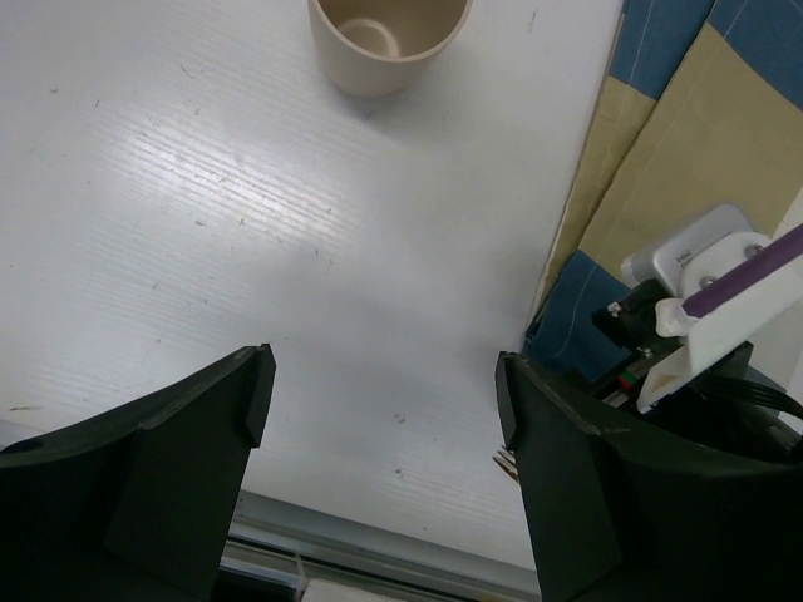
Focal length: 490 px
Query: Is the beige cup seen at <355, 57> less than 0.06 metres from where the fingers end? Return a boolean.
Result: False
